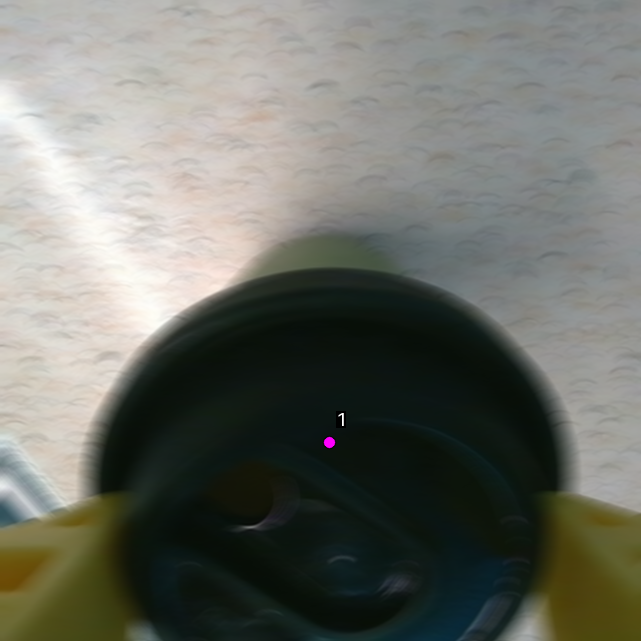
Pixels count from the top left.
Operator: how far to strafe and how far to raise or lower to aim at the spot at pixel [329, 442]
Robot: Left by 0.002 metres and up by 0.021 metres.
